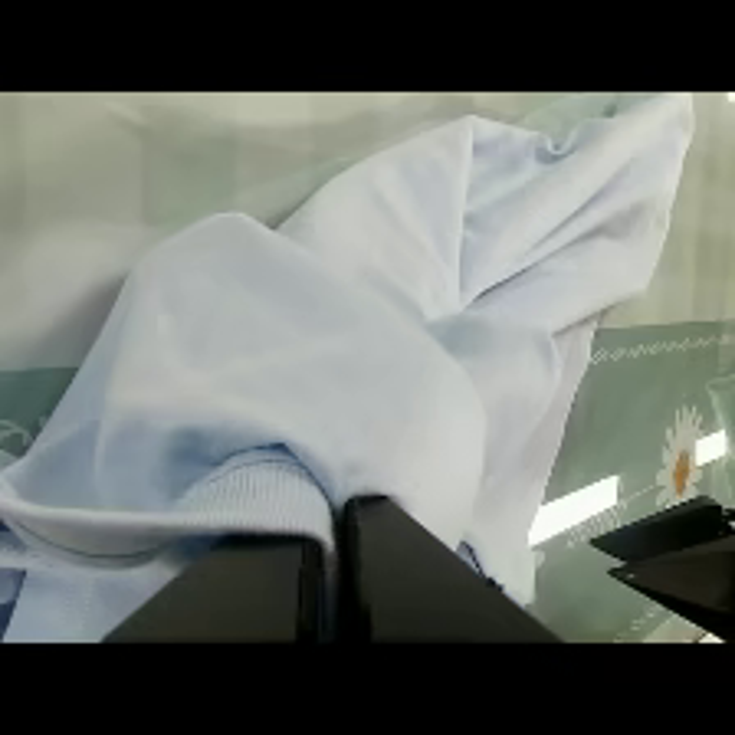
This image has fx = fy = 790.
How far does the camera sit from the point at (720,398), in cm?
74.9 centimeters
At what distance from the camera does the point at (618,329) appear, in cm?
55.5 centimeters
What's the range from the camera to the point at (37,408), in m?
0.234 meters
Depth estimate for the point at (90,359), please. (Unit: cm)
23.8 centimeters
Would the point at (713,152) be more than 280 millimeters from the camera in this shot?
yes
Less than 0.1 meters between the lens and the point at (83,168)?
no
